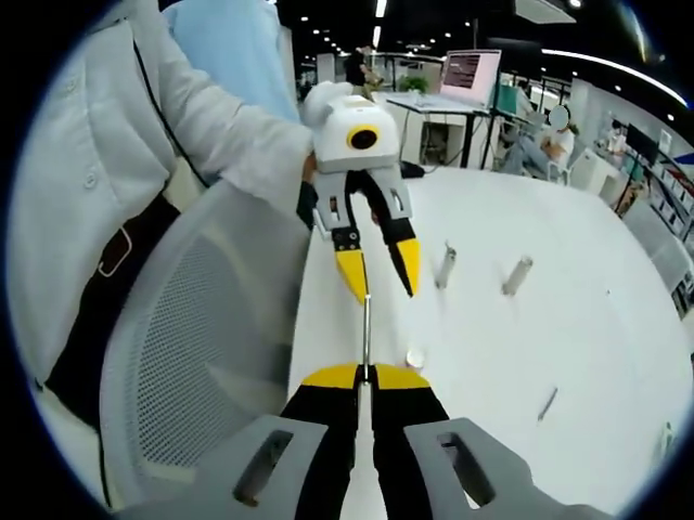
camera to pixel (543,208) distance pls
Answer:
About 44.8 cm
For the log: distance between pixel (545,170) and pixel (394,332)?
Answer:
About 213.5 cm
How far does the camera sit from pixel (323,248)?
Answer:
About 36.0 cm
How far is pixel (323,248) from pixel (543,208)?
Answer:
About 56.5 cm
